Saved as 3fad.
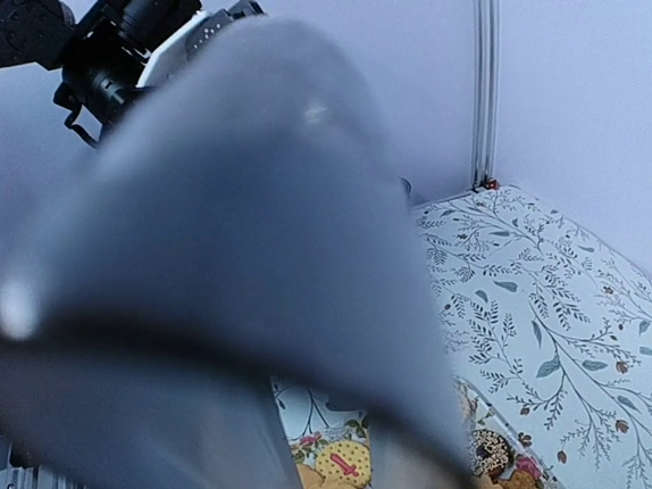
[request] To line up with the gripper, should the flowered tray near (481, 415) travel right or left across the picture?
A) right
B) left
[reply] B) left
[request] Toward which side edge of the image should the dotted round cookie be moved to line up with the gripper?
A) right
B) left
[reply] B) left
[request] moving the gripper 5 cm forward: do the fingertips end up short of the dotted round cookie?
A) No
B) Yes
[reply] B) Yes
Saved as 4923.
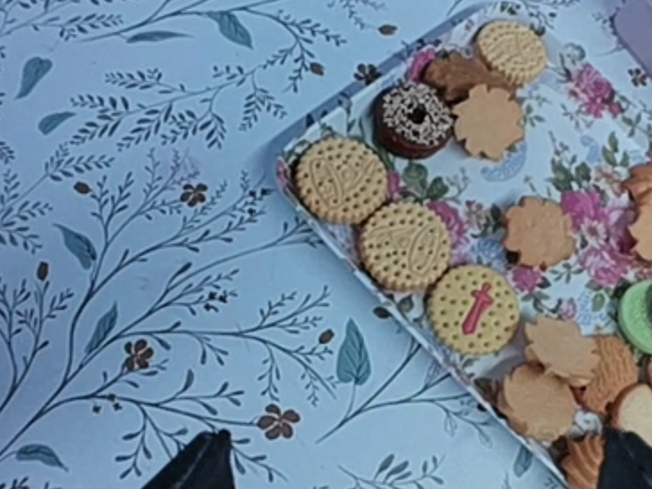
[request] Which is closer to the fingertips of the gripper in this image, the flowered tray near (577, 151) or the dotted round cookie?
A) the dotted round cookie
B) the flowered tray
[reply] A) the dotted round cookie
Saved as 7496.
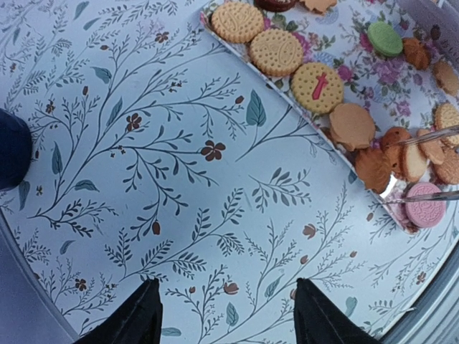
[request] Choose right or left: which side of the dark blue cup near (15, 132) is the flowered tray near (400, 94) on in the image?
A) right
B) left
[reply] A) right
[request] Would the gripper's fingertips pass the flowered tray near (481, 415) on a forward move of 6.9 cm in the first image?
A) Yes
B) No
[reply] B) No
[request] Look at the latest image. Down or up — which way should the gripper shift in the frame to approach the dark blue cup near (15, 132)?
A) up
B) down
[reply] A) up
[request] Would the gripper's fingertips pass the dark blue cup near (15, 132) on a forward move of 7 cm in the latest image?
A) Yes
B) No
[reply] B) No
